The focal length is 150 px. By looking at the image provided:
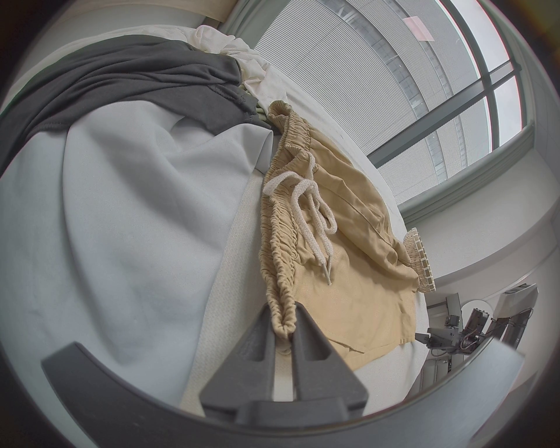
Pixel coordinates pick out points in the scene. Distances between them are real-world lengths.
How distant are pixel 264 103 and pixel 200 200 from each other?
204 millimetres

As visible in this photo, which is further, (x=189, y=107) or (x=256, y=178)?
(x=256, y=178)

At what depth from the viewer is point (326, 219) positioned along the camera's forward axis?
0.149 metres

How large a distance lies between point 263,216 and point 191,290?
0.072 metres

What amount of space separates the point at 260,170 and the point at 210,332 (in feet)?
0.476

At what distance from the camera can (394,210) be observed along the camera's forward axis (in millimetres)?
785

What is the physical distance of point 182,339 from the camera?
0.058 metres

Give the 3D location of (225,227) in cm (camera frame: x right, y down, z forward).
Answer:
(-3.7, 0.2, 10.0)

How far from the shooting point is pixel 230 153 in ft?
0.362

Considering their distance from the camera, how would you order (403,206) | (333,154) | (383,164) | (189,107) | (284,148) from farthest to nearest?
(403,206)
(383,164)
(333,154)
(284,148)
(189,107)

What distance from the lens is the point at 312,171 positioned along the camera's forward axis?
14.3 centimetres

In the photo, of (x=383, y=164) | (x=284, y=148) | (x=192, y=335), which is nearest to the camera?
(x=192, y=335)

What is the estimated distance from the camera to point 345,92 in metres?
0.840

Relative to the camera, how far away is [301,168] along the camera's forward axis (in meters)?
0.132

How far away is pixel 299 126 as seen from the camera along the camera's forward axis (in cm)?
15.3

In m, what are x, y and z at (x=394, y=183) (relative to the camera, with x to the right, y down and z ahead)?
(1.221, -0.431, 1.329)

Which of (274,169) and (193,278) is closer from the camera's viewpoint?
(193,278)

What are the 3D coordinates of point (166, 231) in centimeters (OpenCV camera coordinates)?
(-6.0, 0.4, 6.9)

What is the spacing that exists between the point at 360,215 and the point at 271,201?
4.54 inches

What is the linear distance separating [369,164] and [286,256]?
1.082 meters

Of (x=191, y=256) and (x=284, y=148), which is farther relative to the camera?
(x=284, y=148)

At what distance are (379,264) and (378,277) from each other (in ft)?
0.086

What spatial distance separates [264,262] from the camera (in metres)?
0.092
